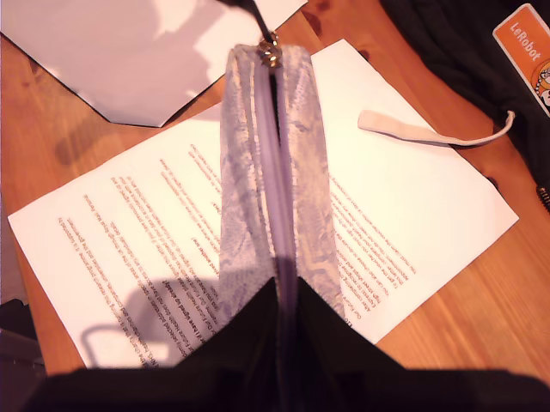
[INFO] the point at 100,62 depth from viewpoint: 12.4 inches
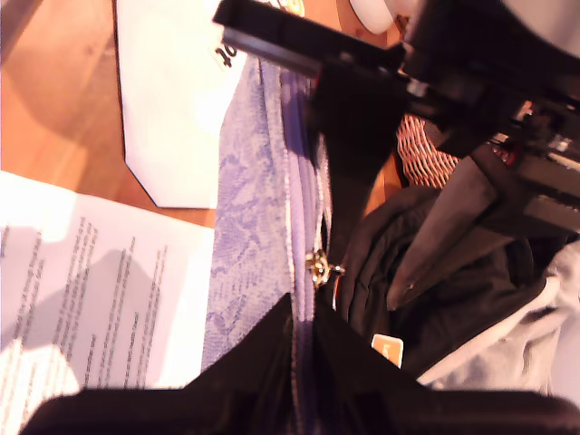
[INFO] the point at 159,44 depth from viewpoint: 12.4 inches
